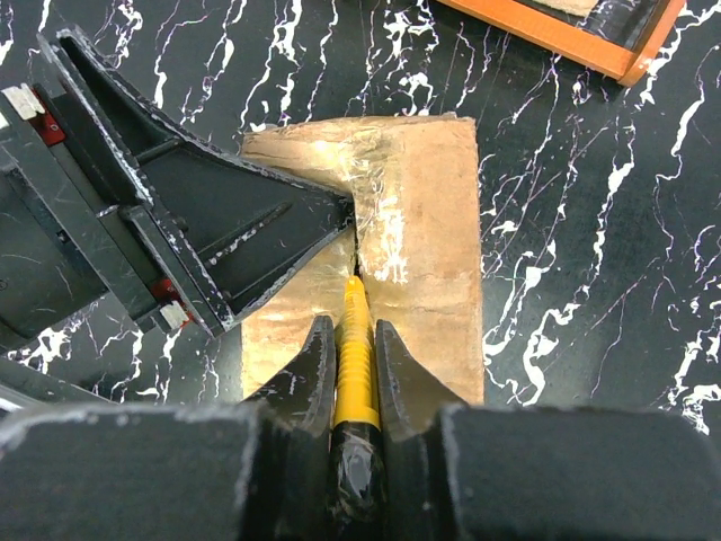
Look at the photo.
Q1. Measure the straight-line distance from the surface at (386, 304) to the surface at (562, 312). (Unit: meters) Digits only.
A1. 0.250

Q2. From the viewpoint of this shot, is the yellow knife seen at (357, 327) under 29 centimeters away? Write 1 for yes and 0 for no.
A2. 1

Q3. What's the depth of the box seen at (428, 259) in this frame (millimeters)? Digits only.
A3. 188

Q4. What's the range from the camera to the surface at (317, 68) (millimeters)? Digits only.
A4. 403

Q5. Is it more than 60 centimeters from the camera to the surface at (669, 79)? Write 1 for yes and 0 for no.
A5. 0

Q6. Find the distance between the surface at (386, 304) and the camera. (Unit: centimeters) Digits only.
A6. 19.2

